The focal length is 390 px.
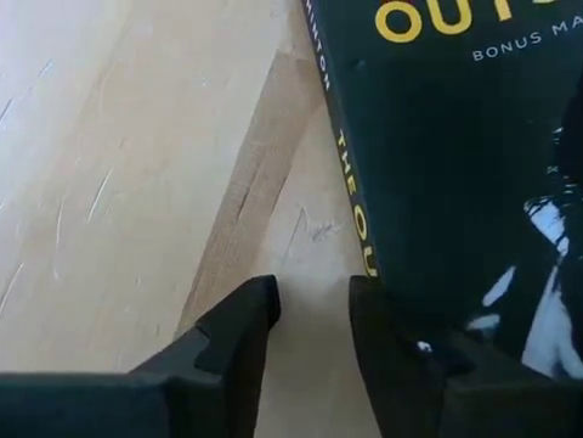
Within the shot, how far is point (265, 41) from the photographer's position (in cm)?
11.8

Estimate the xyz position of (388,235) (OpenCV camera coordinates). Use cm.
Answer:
(2.3, 0.4, 9.6)

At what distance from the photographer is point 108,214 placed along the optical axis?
0.103m

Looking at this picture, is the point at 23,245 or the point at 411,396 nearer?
the point at 411,396

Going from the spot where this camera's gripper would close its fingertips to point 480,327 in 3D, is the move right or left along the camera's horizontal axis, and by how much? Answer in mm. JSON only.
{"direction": "right", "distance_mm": 38}

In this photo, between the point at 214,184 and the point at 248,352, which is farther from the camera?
the point at 214,184

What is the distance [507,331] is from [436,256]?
0.022 metres

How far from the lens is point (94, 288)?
99mm

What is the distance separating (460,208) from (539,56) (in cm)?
4.2

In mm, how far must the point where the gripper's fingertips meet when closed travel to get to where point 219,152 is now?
46

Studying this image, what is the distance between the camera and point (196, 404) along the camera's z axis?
0.138 ft

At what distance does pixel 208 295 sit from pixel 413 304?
0.051 metres

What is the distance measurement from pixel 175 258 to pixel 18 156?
0.050 meters

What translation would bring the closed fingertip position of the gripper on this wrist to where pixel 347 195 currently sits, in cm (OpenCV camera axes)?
(1.1, -2.7, 0.3)

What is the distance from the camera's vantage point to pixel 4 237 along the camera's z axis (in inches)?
3.85

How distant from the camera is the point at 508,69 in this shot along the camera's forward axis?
98 mm

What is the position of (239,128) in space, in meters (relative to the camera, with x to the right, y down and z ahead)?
(-0.015, -0.026, 0.112)

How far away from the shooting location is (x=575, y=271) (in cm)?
9.2

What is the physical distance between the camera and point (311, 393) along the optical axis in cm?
10.2

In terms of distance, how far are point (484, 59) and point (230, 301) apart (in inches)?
3.34

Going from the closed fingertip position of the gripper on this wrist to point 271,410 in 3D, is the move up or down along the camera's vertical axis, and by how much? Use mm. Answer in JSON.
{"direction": "down", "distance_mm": 29}

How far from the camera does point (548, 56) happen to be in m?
0.098

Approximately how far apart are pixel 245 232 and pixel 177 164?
0.027 metres

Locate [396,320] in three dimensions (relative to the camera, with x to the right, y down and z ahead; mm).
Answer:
(20, 20, 78)

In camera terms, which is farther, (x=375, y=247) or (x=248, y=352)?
(x=375, y=247)
